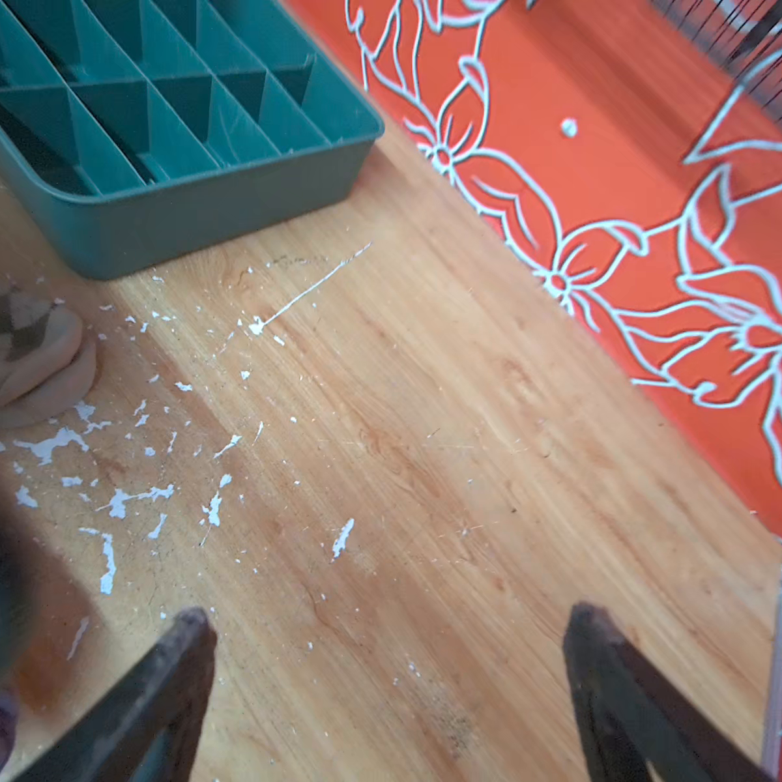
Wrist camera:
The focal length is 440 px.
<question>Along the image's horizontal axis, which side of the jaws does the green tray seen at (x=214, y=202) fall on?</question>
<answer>left</answer>
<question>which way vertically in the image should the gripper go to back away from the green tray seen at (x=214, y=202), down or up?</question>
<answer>down</answer>
